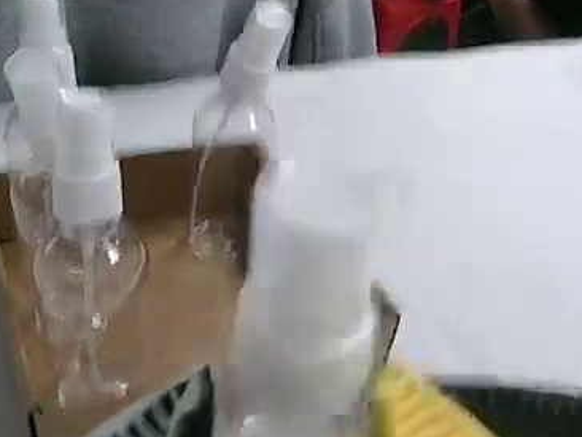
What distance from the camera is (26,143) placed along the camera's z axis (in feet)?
0.877

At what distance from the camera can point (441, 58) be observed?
23.81 inches

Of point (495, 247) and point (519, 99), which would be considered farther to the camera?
point (519, 99)

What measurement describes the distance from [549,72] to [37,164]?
18.36 inches

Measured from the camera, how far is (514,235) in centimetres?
42.9

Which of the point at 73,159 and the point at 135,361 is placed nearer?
the point at 73,159

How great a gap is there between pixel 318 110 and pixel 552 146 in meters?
0.166

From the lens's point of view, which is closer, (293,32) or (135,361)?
(135,361)

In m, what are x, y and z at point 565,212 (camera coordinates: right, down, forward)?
(0.170, -0.004, 0.453)

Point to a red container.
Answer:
[415,7]

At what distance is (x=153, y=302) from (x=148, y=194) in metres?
0.070

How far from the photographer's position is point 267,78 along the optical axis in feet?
1.083

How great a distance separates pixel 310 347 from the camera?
0.382 feet

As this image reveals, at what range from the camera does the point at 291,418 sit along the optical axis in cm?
12.4

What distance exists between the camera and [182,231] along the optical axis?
0.393 metres

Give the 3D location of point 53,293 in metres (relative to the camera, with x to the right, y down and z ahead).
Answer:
(-0.089, 0.028, 0.266)

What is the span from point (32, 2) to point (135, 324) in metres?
0.147

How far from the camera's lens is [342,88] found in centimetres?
54.7
